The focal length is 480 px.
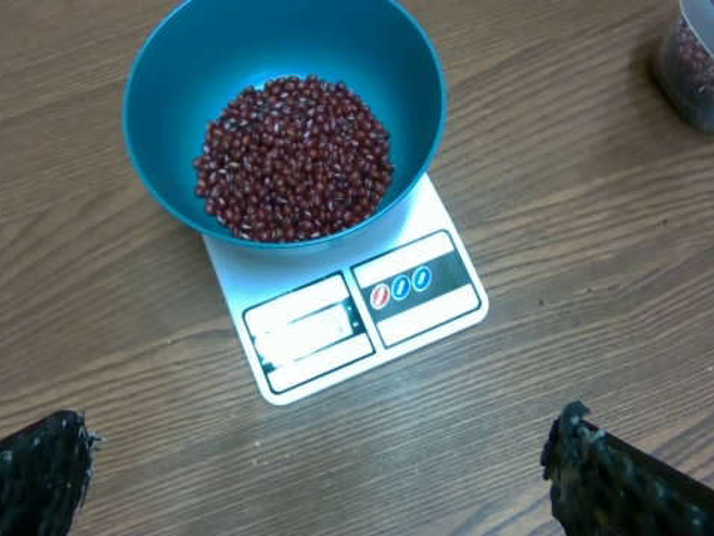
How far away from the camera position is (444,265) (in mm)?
310

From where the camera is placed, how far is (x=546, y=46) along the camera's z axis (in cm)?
38.5

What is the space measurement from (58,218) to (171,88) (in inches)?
5.48

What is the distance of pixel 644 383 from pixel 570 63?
240 mm

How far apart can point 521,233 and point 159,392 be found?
262mm

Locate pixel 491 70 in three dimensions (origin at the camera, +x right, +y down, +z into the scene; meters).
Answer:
(0.103, -0.151, 0.377)

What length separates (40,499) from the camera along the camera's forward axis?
78 mm

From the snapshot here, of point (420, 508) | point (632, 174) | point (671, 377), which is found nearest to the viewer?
point (420, 508)

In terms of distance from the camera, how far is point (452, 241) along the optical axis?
0.313m

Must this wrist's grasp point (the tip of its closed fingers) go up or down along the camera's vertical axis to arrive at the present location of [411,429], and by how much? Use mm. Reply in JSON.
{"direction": "down", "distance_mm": 65}

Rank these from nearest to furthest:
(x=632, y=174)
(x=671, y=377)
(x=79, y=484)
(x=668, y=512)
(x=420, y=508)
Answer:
(x=668, y=512) < (x=79, y=484) < (x=420, y=508) < (x=671, y=377) < (x=632, y=174)

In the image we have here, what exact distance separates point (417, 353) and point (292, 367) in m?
0.080

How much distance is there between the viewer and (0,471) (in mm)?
68

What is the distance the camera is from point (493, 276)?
0.329 metres

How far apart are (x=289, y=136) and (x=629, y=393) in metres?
0.267

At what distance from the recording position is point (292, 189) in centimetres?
29.1

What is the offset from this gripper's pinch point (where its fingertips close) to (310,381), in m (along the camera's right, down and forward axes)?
(-0.021, 0.035, 0.196)

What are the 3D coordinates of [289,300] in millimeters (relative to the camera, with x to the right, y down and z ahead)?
(-42, 20, 299)

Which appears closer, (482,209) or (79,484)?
(79,484)

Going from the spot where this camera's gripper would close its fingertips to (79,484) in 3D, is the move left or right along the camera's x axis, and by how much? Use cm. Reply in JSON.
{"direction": "left", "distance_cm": 4.7}

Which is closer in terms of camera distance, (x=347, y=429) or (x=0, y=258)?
(x=347, y=429)

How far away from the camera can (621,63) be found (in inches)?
15.04

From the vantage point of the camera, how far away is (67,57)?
374mm

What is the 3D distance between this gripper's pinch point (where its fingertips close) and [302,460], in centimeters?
21.5

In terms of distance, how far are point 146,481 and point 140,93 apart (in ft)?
0.745

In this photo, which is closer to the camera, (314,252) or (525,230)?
(314,252)

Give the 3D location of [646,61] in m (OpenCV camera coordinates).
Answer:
(0.221, -0.158, 0.383)
